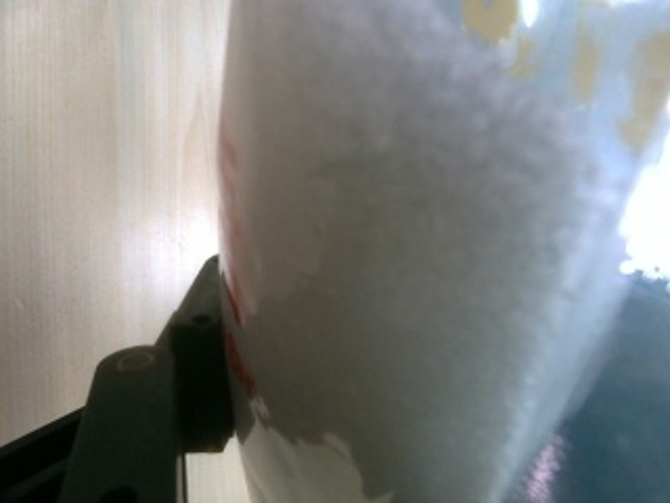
Comparing how far the point at 155,279 and the point at 19,248 are from the camera, the nearer is the point at 19,248.
Comparing how far the point at 93,110 and the point at 5,139 are from the camera, the nearer is the point at 5,139.
Comparing how far the point at 61,158 and the point at 143,170 are from the camera, the nearer is the point at 61,158.
In camera coordinates, the point at 145,384 has a depth of 0.06 metres.
The point at 143,170 and the point at 61,158 are 0.05 metres apart.
